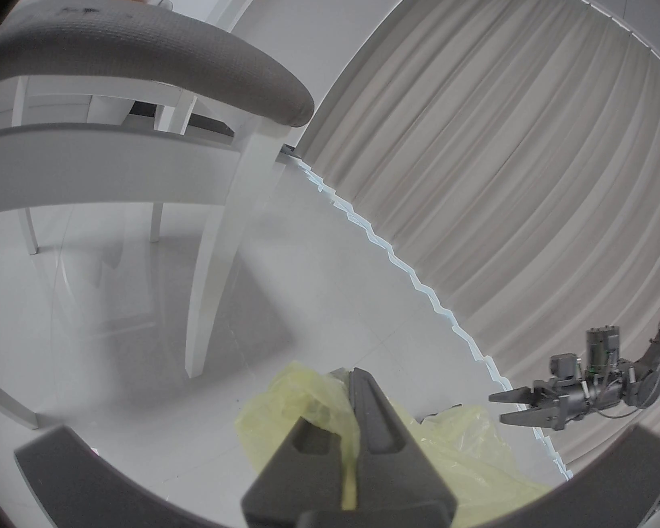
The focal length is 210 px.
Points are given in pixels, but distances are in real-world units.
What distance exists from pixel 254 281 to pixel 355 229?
914 mm

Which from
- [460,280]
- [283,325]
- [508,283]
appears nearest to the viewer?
[283,325]

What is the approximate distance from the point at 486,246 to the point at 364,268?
2.356 ft

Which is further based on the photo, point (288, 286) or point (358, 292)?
point (358, 292)

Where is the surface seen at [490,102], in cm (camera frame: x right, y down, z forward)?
(95.2, -99.2, 84.0)

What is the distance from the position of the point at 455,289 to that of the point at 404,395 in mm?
808

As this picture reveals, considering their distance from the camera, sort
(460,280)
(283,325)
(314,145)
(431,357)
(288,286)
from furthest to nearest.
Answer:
(314,145)
(460,280)
(431,357)
(288,286)
(283,325)

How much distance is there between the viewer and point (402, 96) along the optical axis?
1192 mm

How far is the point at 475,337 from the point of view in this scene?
40.62 inches

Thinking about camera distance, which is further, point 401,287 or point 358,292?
point 401,287

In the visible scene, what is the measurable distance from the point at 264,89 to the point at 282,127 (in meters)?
0.039

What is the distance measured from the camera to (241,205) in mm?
149

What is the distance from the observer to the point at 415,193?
3.994 feet

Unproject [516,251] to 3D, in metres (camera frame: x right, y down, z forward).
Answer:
(1.008, -0.069, 0.875)

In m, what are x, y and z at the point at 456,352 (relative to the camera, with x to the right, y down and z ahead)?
(0.637, 0.452, 0.893)

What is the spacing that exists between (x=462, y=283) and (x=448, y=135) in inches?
36.20

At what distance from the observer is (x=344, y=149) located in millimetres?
1501

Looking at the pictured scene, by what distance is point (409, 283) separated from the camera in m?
1.188

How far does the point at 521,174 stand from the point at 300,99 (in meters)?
1.323

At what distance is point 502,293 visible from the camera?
91.4 cm

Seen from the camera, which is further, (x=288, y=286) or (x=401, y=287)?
(x=401, y=287)

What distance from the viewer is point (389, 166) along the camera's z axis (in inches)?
50.70

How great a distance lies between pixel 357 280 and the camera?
34.84 inches
